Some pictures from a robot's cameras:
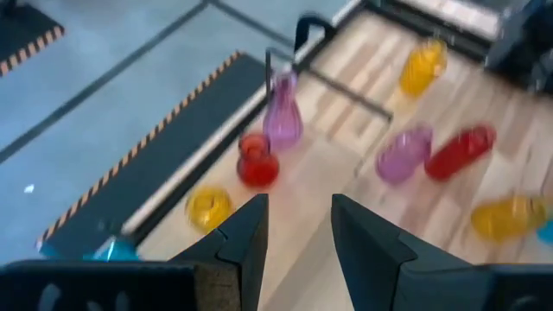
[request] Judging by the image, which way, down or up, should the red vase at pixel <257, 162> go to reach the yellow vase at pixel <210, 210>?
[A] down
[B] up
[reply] A
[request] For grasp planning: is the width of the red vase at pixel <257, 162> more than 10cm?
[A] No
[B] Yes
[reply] A
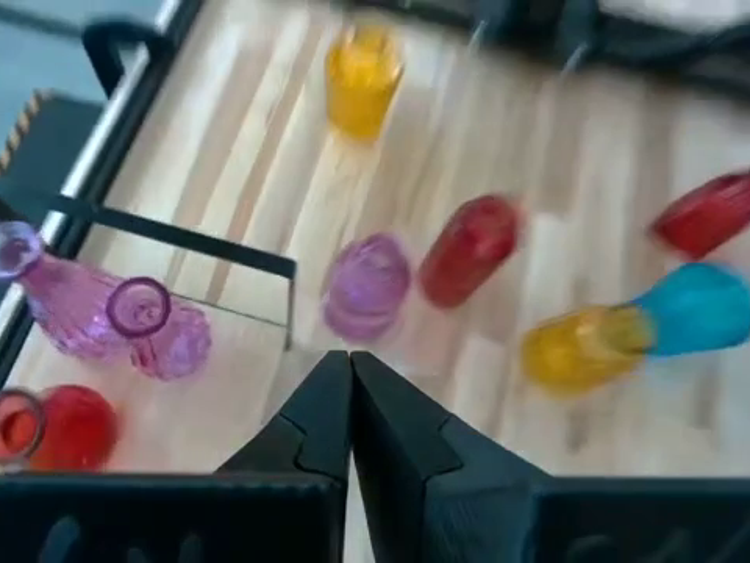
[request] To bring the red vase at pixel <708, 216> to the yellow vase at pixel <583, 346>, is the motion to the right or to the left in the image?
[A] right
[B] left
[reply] B
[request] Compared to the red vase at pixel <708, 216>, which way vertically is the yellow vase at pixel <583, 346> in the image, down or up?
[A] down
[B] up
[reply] A
